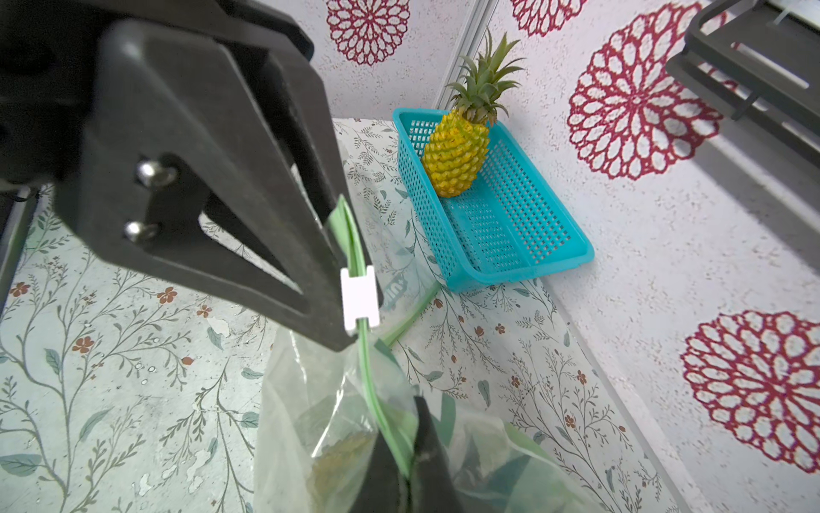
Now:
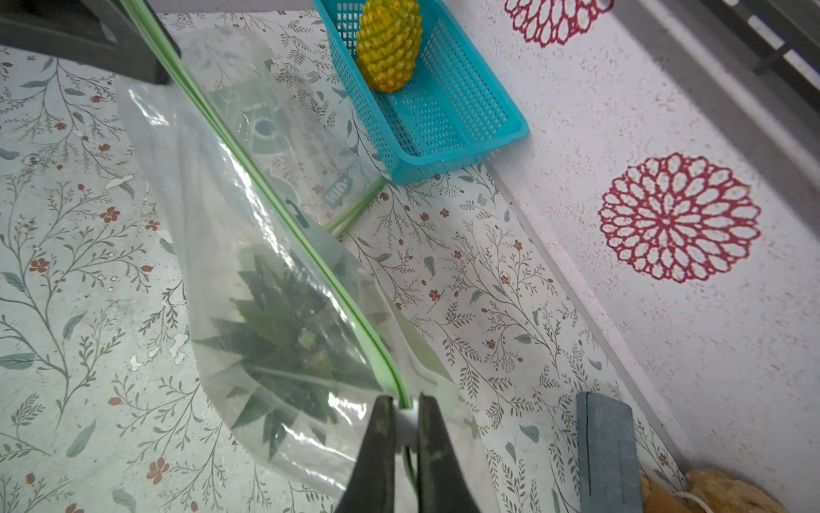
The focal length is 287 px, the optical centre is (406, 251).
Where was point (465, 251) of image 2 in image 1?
[523, 378]
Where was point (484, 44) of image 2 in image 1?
[545, 167]
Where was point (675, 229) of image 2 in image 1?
[794, 401]
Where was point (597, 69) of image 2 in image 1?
[676, 209]
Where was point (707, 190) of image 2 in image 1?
out of view
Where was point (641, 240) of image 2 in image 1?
[743, 403]
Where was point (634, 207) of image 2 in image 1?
[731, 361]
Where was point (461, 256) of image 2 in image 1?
[519, 384]
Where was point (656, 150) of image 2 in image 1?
[758, 304]
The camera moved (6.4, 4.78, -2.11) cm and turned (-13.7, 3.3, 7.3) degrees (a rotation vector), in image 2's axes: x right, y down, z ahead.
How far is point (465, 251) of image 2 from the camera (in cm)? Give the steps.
Same point in image 1: (523, 378)
Lens distortion: small
Without the rotation = (523, 378) rotated by (13.7, -3.3, -7.3) degrees = (507, 288)
Parallax in x = 507 - 465 = 42 px
Pixels from centre = 507 - 406 = 101 px
Depth = (focal length * move right - pixels from centre * move ahead) / parallax = (287 * 6.4 - 101 * (-2.11)) / 42 = (1836.8 - (-213.11)) / 42 = 2049.91 / 42 = 48.8 cm
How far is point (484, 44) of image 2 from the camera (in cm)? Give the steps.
Same point in image 1: (545, 167)
Lens distortion: small, but non-square pixels can throw off triangulation
Estimated depth: about 54.1 cm
